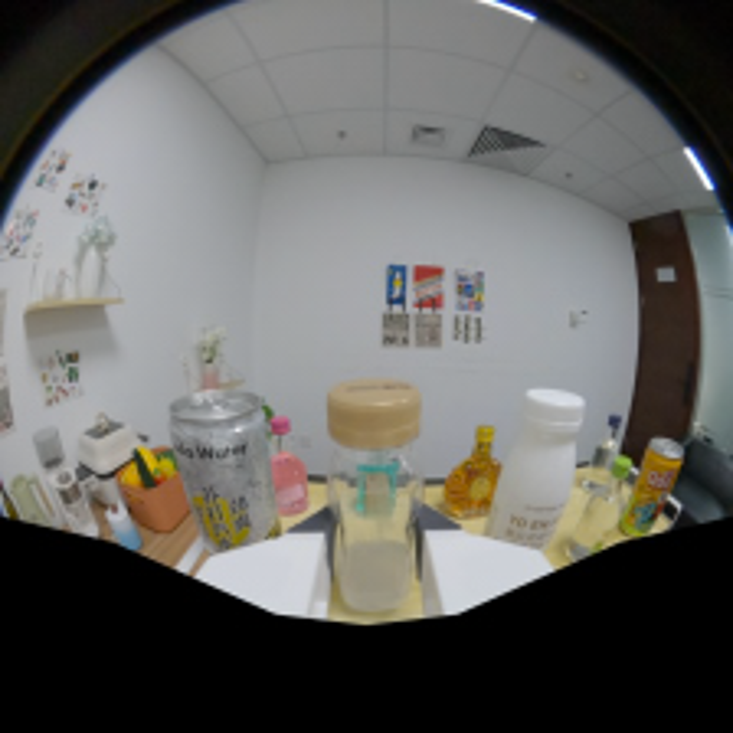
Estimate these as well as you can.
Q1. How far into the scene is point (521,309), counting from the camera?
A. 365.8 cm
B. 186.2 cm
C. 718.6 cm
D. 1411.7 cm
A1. B. 186.2 cm

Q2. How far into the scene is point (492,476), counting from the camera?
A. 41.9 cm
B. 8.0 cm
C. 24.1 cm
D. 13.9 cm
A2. C. 24.1 cm

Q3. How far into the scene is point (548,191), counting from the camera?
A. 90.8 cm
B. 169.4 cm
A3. B. 169.4 cm

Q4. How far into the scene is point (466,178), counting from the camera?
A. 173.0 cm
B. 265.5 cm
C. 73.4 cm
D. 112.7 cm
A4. A. 173.0 cm

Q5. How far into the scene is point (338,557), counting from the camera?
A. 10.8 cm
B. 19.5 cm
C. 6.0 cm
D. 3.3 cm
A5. A. 10.8 cm

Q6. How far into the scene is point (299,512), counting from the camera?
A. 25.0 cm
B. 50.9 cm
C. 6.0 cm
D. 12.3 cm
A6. A. 25.0 cm

